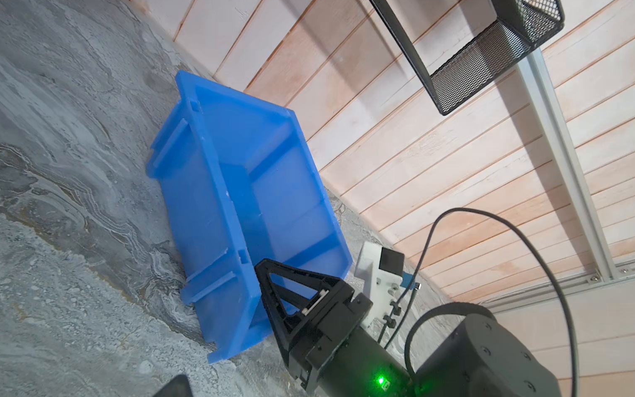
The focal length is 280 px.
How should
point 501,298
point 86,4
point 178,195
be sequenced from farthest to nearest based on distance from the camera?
point 501,298, point 86,4, point 178,195

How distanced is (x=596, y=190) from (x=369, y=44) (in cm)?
56.0

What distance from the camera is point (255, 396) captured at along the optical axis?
0.288 m

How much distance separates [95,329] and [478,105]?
1.935ft

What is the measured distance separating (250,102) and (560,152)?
0.522m

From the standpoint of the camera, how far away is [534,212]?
0.621m

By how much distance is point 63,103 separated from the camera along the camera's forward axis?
301 millimetres

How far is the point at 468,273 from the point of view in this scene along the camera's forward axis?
2.566 ft

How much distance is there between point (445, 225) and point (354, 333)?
1.774 ft

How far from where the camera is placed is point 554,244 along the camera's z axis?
0.678 meters

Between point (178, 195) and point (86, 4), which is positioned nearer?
point (178, 195)

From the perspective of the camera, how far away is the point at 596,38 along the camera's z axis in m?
0.419

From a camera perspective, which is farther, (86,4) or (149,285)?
(86,4)

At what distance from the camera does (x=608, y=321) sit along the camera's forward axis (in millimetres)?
651

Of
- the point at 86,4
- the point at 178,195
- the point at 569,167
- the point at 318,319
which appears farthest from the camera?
the point at 569,167

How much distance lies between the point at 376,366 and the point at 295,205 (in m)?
0.218

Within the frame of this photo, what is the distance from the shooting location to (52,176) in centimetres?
26.3

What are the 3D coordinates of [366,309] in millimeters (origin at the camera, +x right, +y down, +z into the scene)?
(38, 82, 212)

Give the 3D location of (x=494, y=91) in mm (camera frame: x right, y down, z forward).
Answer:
(301, -168, 480)

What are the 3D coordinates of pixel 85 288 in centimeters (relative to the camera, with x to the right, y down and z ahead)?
(-19.2, 7.1, 23.8)

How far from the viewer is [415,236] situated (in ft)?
2.329

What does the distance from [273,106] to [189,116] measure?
11.8 cm
